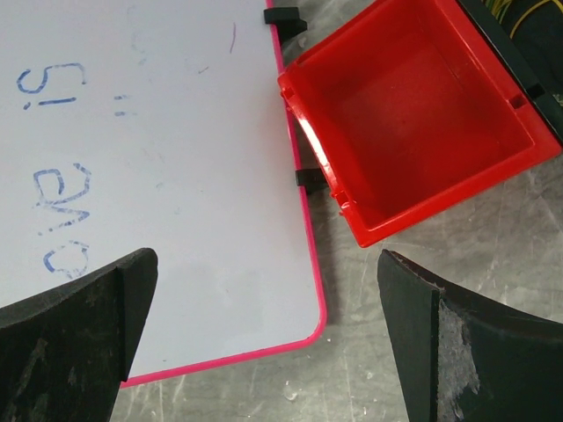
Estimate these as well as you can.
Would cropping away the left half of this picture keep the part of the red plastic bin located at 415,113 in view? yes
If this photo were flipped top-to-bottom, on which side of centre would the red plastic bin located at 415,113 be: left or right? right
